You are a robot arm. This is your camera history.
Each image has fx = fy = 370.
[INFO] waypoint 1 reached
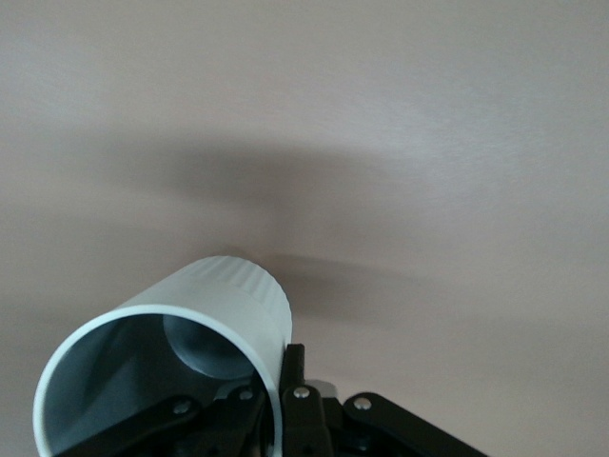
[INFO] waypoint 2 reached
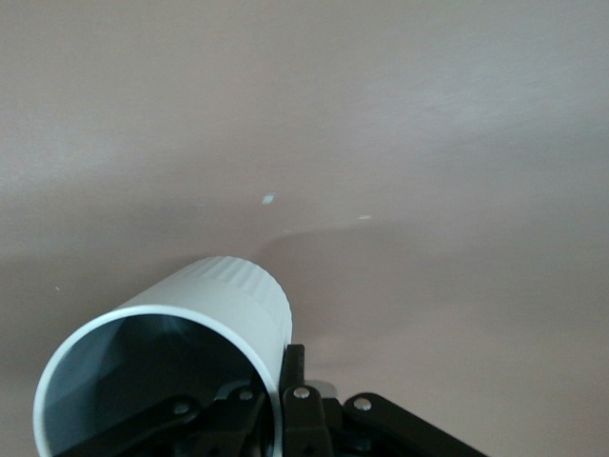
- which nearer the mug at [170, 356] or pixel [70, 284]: The mug at [170, 356].
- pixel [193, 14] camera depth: 23.8cm.
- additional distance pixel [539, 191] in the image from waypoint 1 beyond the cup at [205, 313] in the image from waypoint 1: 9.4cm.
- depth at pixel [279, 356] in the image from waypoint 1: 13.8cm.
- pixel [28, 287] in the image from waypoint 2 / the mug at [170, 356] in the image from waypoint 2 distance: 16.4cm.
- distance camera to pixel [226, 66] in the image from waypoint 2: 24.3cm.
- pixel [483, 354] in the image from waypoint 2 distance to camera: 27.5cm.
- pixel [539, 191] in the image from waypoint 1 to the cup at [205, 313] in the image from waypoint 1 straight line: 19.7cm.
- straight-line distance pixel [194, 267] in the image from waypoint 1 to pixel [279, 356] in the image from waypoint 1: 7.3cm.
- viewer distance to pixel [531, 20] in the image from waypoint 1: 19.3cm.
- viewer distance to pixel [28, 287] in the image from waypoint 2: 27.3cm.
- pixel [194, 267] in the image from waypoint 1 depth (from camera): 18.6cm.
